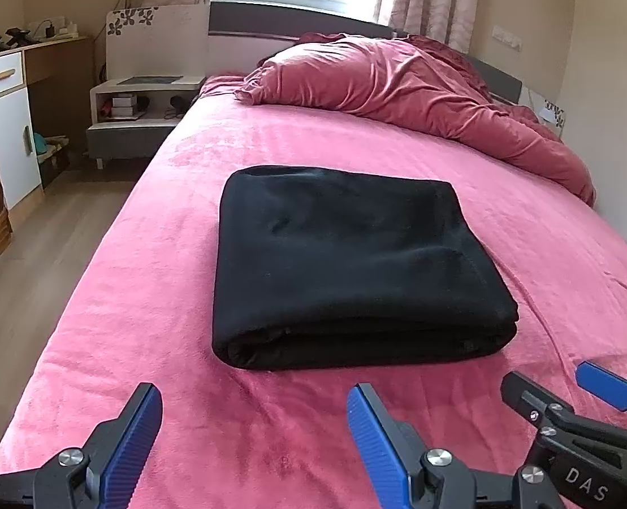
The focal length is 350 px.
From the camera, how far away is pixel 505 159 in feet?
3.91

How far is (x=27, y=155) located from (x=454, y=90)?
183.1cm

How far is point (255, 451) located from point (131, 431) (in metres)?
0.17

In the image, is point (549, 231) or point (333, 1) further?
point (333, 1)

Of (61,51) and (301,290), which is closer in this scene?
(301,290)

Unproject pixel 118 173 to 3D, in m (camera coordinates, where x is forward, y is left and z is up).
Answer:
(1.569, 0.991, 0.451)

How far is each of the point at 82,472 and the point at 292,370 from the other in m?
0.23

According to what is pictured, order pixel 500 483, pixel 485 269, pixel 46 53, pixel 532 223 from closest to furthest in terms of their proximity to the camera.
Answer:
pixel 500 483, pixel 485 269, pixel 532 223, pixel 46 53

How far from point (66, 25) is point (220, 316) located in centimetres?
220.8

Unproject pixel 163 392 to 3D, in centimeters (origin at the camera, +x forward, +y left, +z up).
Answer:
(23.4, 11.4, -10.6)

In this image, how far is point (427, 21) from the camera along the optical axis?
1614 mm

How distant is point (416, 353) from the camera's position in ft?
0.97

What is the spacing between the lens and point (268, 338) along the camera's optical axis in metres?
0.25

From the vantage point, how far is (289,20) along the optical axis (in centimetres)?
151.3

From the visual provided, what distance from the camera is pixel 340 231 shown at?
13.51 inches

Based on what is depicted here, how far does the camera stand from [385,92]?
108.9 cm

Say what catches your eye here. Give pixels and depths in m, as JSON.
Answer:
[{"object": "nightstand", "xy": [142, 108], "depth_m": 1.576}, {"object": "rumpled pink duvet", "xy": [408, 91], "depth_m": 1.108}, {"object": "pink bed", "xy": [262, 491], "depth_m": 0.191}, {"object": "white cabinet", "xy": [6, 124], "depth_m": 0.903}]

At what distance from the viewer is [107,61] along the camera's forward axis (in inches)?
58.42
